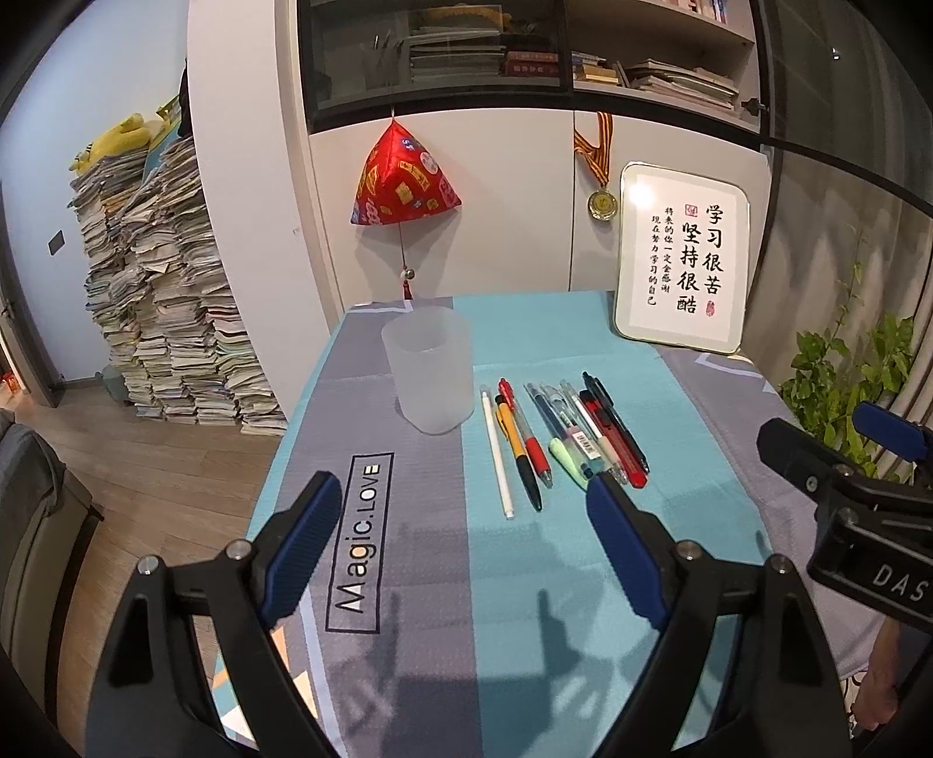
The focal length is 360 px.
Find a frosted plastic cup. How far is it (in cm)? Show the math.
Pixel: (429, 393)
Endpoints: (419, 308), (451, 430)
Size in pixels = sqrt((451 - 419)^2 + (430 - 308)^2) = 126 px
True size ≈ 11.7 cm
Distance from the camera = focal length * true size / size in pixels = 360 * 11.7 / 126 = 33.4 cm
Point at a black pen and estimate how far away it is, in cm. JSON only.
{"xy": [594, 385], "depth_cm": 36.3}
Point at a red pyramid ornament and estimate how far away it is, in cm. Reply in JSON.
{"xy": [403, 185], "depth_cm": 50.0}
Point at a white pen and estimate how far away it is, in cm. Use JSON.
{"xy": [484, 390], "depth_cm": 37.8}
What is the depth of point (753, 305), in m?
0.788
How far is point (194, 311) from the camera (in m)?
0.816
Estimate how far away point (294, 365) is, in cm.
83.3
